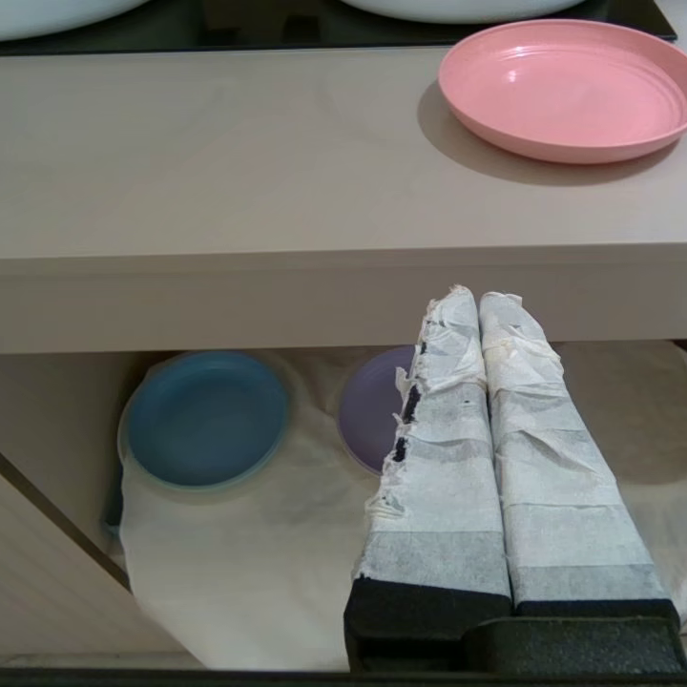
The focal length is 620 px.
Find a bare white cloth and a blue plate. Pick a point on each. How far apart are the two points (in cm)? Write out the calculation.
Bare white cloth: at (244, 564), depth ≈ 71.3 cm
Blue plate: at (207, 416), depth ≈ 76.8 cm
Offset across the image ≈ 17.6 cm
Depth offset = 76.8 - 71.3 = 5.5 cm
Straight-line distance = √(offset across the image² + depth offset²) = √(17.6² + 5.5²) = 18.4 cm
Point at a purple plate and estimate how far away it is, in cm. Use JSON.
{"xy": [372, 405], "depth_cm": 77.5}
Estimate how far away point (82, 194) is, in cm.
40.9
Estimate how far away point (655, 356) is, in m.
0.834
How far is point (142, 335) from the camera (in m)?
0.422
